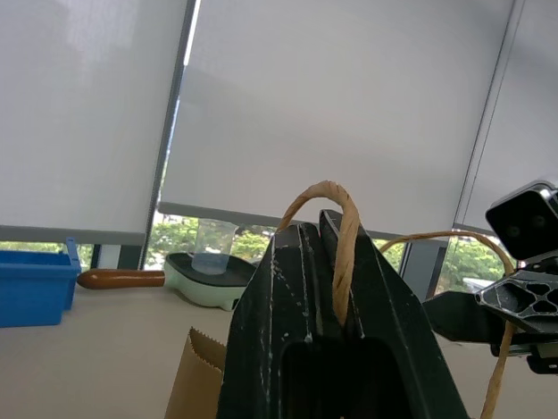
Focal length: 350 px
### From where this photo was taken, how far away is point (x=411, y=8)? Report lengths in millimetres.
994 mm

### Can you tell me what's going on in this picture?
A black gripper holds the twisted paper handle of a brown bag on a pale surface, with a pan, a blue bin, another robot gripper and windows with lowered blinds around it.

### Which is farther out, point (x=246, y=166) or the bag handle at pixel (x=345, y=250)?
point (x=246, y=166)

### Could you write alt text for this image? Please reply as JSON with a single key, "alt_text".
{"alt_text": "View from a gripper's camera of black jaws at a paper bag's handle, with a second gripper, a wooden-handled pan, a blue bin and window blinds behind"}

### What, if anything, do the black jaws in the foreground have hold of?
A twisted brown paper bag handle

